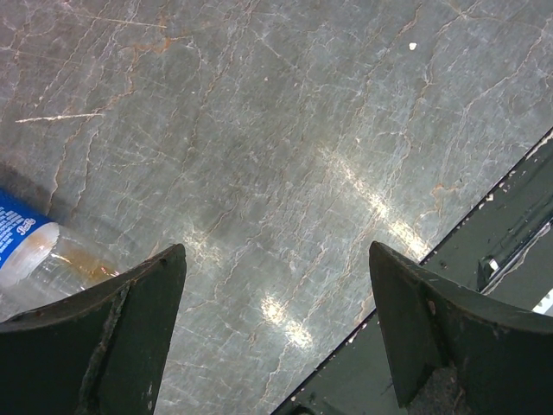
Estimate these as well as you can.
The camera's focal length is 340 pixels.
Laterally, the blue-labelled bottle lies away from the gripper tips by 7.6 inches left.
Only counting the approach direction, the blue-labelled bottle is forward of the fingertip plane by 2.6 inches.
